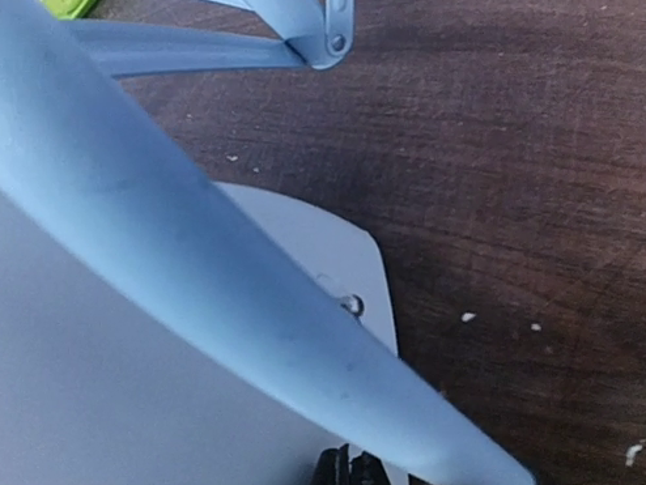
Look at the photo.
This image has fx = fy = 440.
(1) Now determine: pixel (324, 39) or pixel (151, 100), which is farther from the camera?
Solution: pixel (151, 100)
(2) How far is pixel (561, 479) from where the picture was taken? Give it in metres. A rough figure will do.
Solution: 0.10
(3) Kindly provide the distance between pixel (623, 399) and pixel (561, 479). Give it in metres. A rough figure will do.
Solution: 0.03
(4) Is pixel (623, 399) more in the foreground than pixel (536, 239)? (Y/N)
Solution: Y
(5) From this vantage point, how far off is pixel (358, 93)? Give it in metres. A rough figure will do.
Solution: 0.18
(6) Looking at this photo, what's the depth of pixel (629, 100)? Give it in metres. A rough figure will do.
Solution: 0.12
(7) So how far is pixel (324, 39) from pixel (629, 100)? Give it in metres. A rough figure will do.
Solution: 0.11
